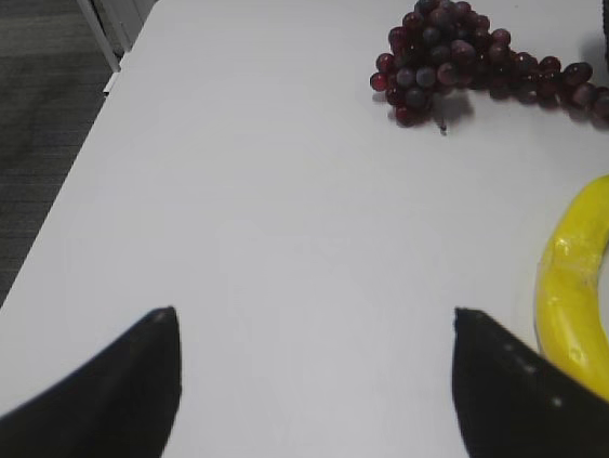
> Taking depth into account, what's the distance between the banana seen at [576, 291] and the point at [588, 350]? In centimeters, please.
4.1 cm
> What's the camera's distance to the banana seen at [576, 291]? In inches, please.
12.5 in
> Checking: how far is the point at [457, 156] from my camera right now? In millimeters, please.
429 mm
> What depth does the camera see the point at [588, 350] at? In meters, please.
0.289 m
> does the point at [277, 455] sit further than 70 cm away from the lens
no
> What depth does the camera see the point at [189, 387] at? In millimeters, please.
341 mm
